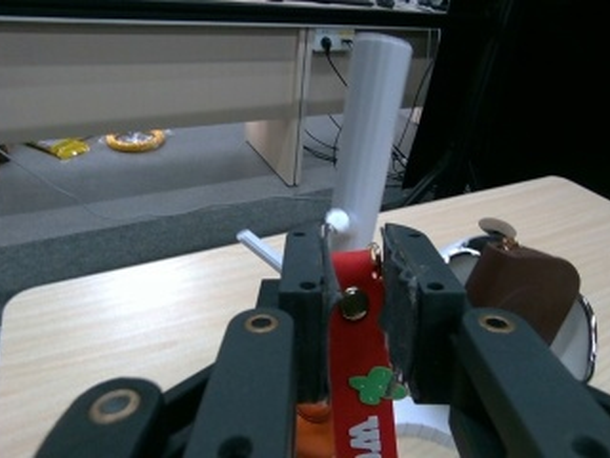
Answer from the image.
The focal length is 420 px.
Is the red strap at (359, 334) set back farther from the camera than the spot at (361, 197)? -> No
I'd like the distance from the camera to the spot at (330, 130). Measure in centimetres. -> 218.6
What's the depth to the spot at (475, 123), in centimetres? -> 137.4
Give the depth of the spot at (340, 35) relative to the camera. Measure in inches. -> 58.0
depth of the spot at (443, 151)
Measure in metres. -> 1.527
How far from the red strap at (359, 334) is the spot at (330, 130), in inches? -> 85.2
